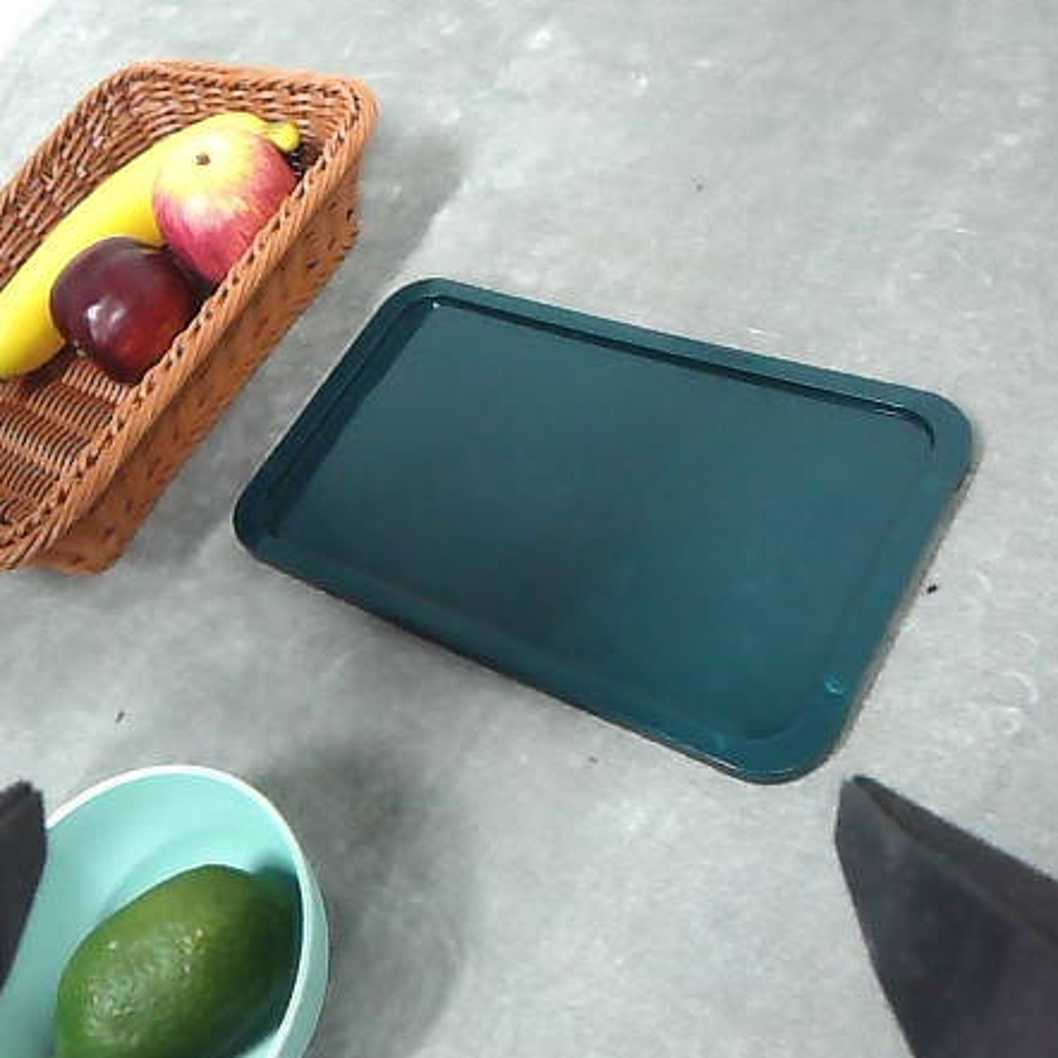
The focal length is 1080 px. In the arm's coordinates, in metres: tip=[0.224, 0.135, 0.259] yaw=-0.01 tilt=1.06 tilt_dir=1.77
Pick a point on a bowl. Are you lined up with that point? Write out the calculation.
Bowl: pixel (242, 858)
Going straight down, the gripper lands: below the image
Error right in the image ≈ -0.149 m
Error up in the image ≈ 0.092 m
Image right, in the arm's axes = (cos(yaw), sin(yaw)) = (cos(-0.01), sin(-0.01)) = (1.000, -0.010)
Image up, in the arm's axes = (-sin(yaw), cos(yaw)) = (0.010, 1.000)
Move = error right × image right + error up × image up = -0.149 × (1.000, -0.010) + 0.092 × (0.010, 1.000) = (-0.148, 0.093) m
New position = tip + move = (0.224, 0.135) + (-0.148, 0.093) = (0.076, 0.228) m
Distance to move = √((-0.148)² + 0.093²) = 0.175 m
Lined up (within 0.02 m)? 0.175 ≥ 0.02, so no
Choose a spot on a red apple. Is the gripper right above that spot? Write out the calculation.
Red apple: pixel (219, 199)
Going straight down, the gripper lands: below the image
Error right in the image ≈ -0.158 m
Error up in the image ≈ 0.372 m
Image right, in the arm's axes = (cos(yaw), sin(yaw)) = (cos(-0.01), sin(-0.01)) = (1.000, -0.010)
Image up, in the arm's axes = (-sin(yaw), cos(yaw)) = (0.010, 1.000)
Move = error right × image right + error up × image up = -0.158 × (1.000, -0.010) + 0.372 × (0.010, 1.000) = (-0.154, 0.374) m
New position = tip + move = (0.224, 0.135) + (-0.154, 0.374) = (0.070, 0.509) m
Distance to move = √((-0.154)² + 0.374²) = 0.404 m
Lined up (within 0.02 m)? 0.404 ≥ 0.02, so no
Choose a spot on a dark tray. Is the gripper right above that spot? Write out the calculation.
Dark tray: pixel (613, 523)
Going straight down, the gripper lands: below the image
Error right in the image ≈ -0.008 m
Error up in the image ≈ 0.210 m
Image right, in the arm's axes = (cos(yaw), sin(yaw)) = (cos(-0.01), sin(-0.01)) = (1.000, -0.010)
Image up, in the arm's axes = (-sin(yaw), cos(yaw)) = (0.010, 1.000)
Move = error right × image right + error up × image up = -0.008 × (1.000, -0.010) + 0.210 × (0.010, 1.000) = (-0.006, 0.210) m
New position = tip + move = (0.224, 0.135) + (-0.006, 0.210) = (0.218, 0.345) m
Distance to move = √((-0.006)² + 0.210²) = 0.210 m
Lined up (within 0.02 m)? 0.210 ≥ 0.02, so no
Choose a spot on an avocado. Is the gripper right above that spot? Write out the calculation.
Avocado: pixel (171, 975)
Going straight down, the gripper lands: below the image
Error right in the image ≈ -0.153 m
Error up in the image ≈ 0.045 m
Image right, in the arm's axes = (cos(yaw), sin(yaw)) = (cos(-0.01), sin(-0.01)) = (1.000, -0.010)
Image up, in the arm's axes = (-sin(yaw), cos(yaw)) = (0.010, 1.000)
Move = error right × image right + error up × image up = -0.153 × (1.000, -0.010) + 0.045 × (0.010, 1.000) = (-0.153, 0.047) m
New position = tip + move = (0.224, 0.135) + (-0.153, 0.047) = (0.071, 0.182) m
Distance to move = √((-0.153)² + 0.047²) = 0.160 m
Lined up (within 0.02 m)? 0.160 ≥ 0.02, so no
